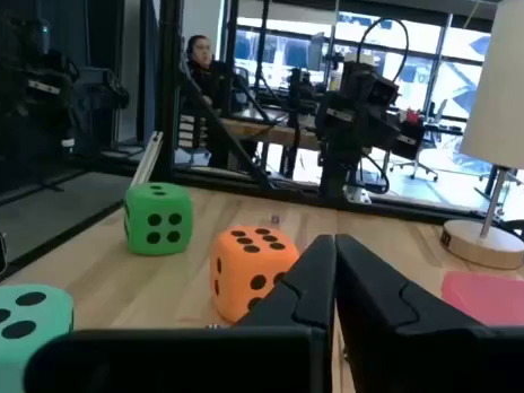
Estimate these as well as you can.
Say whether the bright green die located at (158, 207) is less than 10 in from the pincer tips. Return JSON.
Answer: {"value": false}
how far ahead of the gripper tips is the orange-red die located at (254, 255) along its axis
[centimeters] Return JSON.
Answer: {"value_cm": 22.3}
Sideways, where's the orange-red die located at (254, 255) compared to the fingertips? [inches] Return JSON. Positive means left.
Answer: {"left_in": 2.5}
